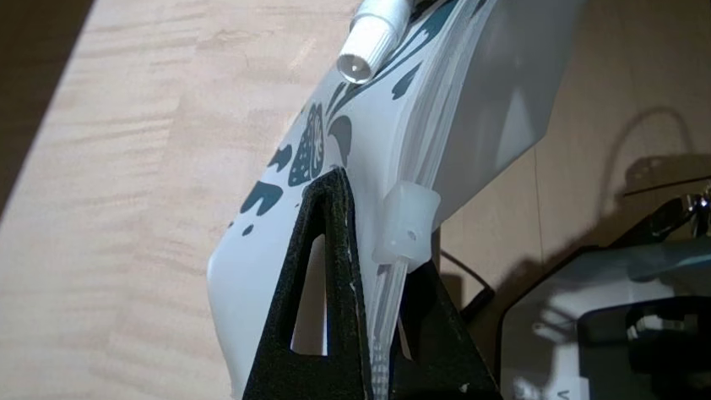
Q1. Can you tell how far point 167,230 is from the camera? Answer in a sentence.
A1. Seen from the camera, point 167,230 lies at a depth of 24.4cm.

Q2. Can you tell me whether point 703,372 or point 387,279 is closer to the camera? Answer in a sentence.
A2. Of point 703,372 and point 387,279, the shallower in depth is point 387,279.

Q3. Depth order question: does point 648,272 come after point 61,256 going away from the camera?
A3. yep

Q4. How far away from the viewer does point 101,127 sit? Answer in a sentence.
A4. In camera coordinates, point 101,127 has a depth of 28.0cm.

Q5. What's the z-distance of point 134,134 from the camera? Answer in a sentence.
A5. The depth of point 134,134 is 27.4cm.

